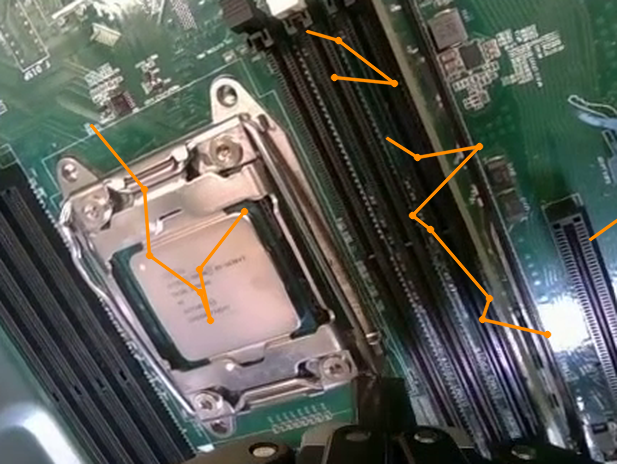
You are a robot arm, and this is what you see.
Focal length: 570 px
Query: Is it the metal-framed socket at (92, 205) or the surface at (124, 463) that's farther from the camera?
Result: surface at (124, 463)
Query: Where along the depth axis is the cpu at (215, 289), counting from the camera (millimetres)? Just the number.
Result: 163
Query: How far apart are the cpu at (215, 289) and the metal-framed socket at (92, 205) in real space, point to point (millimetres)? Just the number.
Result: 43
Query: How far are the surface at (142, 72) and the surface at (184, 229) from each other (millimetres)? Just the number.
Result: 44
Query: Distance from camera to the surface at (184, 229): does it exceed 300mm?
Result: no
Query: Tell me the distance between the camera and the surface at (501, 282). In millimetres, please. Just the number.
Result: 147
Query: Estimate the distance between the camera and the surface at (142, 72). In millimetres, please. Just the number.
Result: 152
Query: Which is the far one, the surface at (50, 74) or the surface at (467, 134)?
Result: surface at (50, 74)
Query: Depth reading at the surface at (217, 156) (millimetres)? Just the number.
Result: 149
